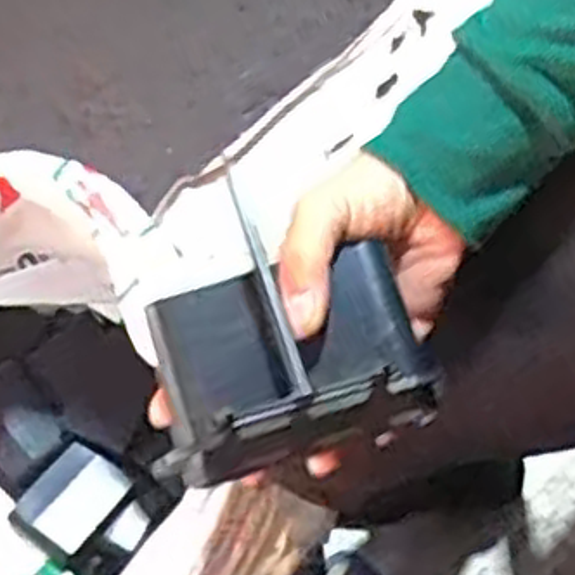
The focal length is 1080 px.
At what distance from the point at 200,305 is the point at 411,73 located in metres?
0.833

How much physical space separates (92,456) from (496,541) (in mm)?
401

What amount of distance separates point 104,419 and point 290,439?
624 millimetres

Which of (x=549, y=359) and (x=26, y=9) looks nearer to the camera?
(x=549, y=359)

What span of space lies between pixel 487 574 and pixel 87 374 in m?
0.434

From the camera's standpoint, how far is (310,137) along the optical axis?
1.218 metres

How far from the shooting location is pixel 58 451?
3.371 feet

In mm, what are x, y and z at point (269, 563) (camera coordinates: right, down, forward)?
(-13, 198, 774)

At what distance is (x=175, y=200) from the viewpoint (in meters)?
1.193

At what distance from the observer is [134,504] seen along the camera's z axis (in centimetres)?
102.3

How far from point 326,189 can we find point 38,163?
0.441m

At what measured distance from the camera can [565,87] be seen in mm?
464

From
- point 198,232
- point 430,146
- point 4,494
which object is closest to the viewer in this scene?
point 430,146

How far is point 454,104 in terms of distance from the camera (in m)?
0.465

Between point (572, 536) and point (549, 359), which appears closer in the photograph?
point (549, 359)

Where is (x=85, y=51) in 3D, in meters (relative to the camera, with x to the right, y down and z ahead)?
(-0.233, -0.275, 1.299)

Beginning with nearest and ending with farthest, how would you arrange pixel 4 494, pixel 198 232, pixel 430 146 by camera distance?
pixel 430 146, pixel 4 494, pixel 198 232

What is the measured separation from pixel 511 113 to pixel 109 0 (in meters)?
0.935

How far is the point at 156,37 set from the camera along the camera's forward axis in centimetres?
132.0

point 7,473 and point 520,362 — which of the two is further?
point 7,473

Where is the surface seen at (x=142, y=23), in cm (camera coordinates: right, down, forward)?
(-16.9, -31.2, 131.0)

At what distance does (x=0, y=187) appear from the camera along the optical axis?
0.837 meters

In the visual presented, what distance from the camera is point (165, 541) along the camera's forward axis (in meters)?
0.741
